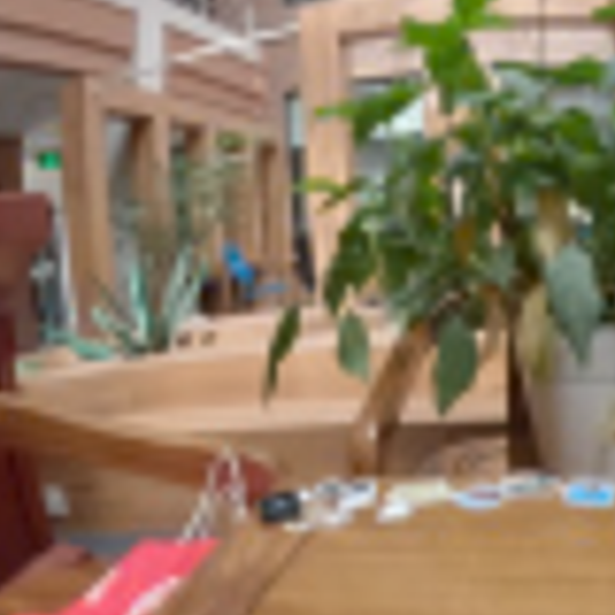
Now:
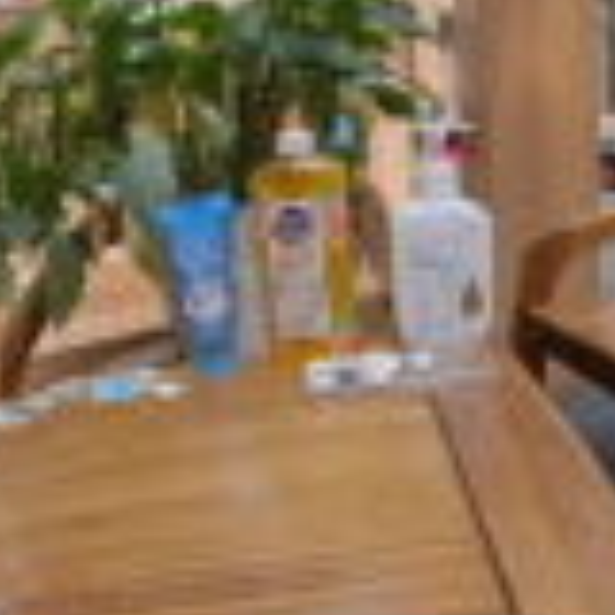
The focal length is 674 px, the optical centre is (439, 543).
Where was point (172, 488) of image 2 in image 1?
out of view
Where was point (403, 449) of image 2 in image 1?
out of view
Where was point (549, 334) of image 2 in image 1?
out of view
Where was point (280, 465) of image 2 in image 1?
out of view
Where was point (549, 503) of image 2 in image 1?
out of view
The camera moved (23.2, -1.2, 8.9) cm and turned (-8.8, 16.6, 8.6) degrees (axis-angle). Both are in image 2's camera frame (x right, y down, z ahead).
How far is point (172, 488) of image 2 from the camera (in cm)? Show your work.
Match in image 1: out of view, so can't triangulate
Estimated depth ≈ 39.8 cm
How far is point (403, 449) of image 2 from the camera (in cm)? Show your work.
Match in image 1: out of view, so can't triangulate
Estimated depth ≈ 42.5 cm
